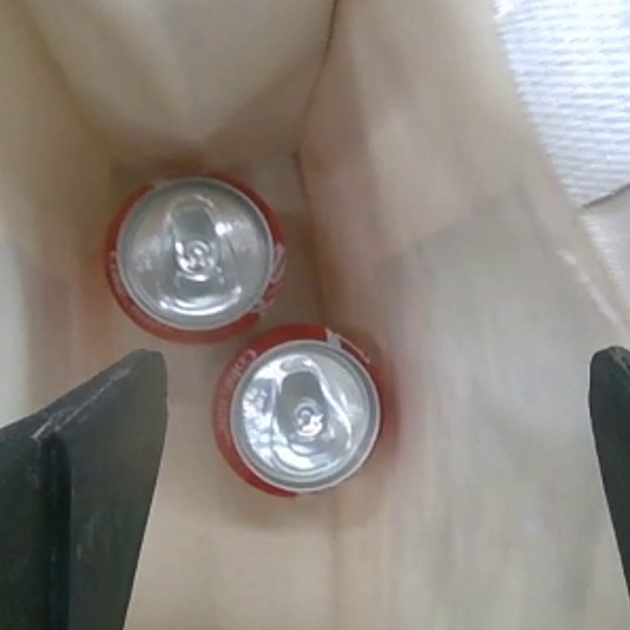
Looking through the camera, the can located at (193, 244) is about 30.0cm away.
The real-world width of the can located at (193, 244) is close to 6.3cm.
